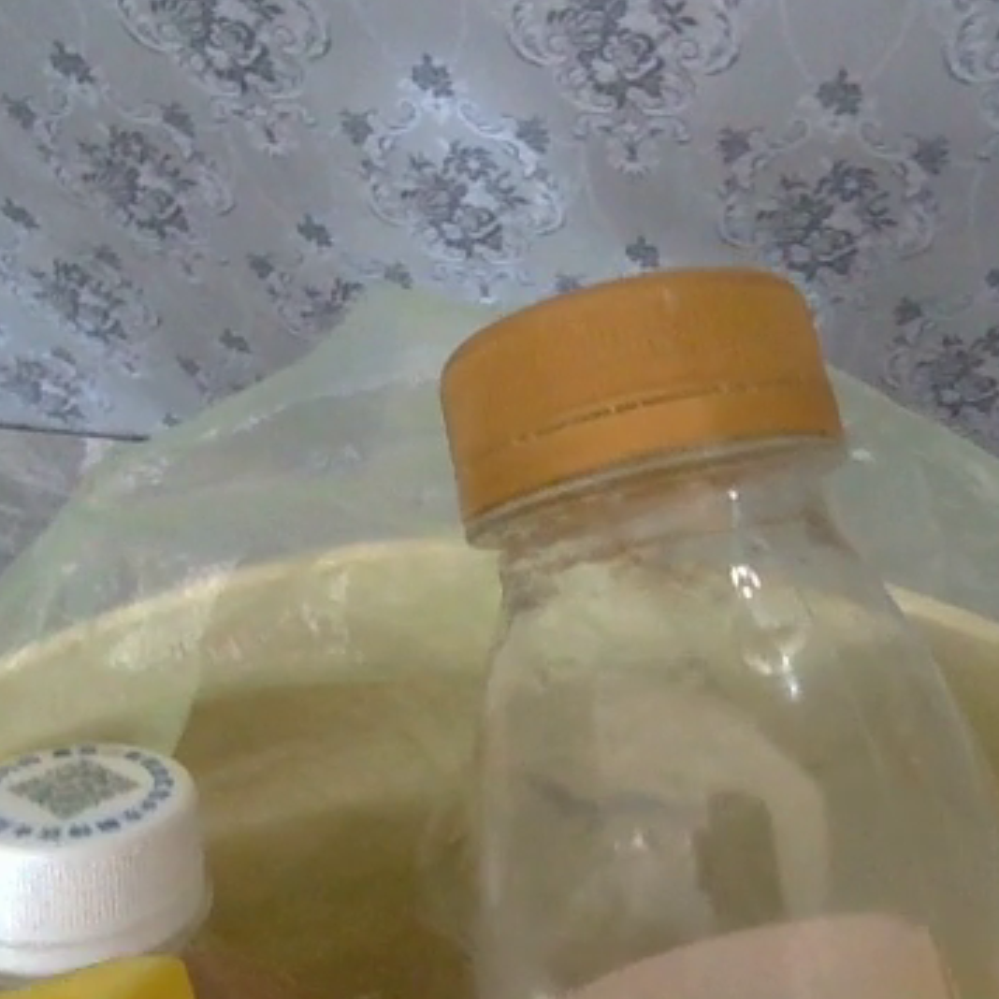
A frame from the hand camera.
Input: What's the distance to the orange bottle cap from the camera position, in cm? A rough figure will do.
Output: Close to 9 cm.
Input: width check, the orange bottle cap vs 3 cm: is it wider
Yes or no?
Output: no
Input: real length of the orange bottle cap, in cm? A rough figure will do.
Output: Estimated 3 cm.
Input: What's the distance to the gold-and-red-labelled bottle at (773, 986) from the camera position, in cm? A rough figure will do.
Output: The gold-and-red-labelled bottle at (773, 986) sits about 8 cm away.
